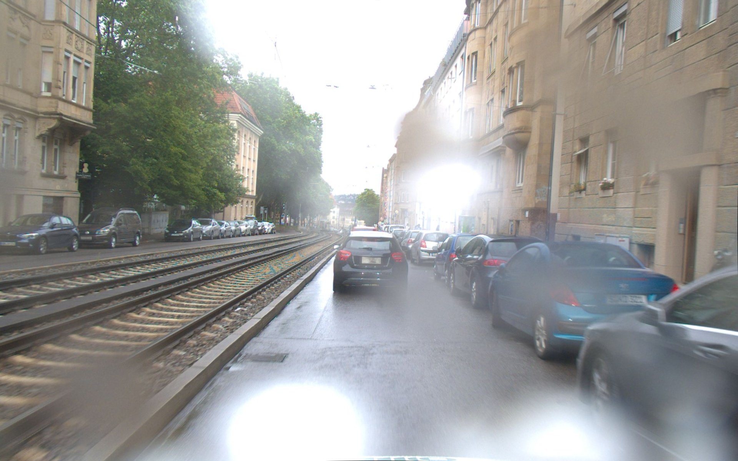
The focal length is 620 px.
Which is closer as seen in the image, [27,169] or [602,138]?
[602,138]

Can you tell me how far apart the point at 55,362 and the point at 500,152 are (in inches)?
1062

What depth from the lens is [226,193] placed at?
63.8m

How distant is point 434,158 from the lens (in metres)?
62.0

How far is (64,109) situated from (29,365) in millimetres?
27933

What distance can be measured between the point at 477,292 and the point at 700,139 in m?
5.97

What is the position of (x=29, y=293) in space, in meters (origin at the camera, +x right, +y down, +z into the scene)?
(-6.68, 1.23, 12.00)

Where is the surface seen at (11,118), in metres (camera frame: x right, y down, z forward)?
(-16.48, -4.68, 28.14)

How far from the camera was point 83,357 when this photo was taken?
7.04 metres

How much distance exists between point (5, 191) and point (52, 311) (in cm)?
2211

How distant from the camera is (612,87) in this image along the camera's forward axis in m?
17.5

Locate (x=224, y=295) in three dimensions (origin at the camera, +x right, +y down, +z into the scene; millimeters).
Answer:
(-3332, 1445, 13734)

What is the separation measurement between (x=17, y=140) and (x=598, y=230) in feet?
85.3

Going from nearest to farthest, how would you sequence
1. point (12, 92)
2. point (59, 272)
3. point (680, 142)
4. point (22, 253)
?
point (680, 142) → point (59, 272) → point (22, 253) → point (12, 92)

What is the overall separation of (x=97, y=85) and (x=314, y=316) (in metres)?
33.6

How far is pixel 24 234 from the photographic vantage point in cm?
2198

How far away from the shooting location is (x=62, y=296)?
1105cm

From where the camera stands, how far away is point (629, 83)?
1644 centimetres

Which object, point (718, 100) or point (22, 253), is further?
point (22, 253)

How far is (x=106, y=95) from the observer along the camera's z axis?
1541 inches

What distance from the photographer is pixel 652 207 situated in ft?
48.6

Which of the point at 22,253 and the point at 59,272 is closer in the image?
the point at 59,272

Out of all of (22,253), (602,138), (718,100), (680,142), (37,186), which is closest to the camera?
(718,100)
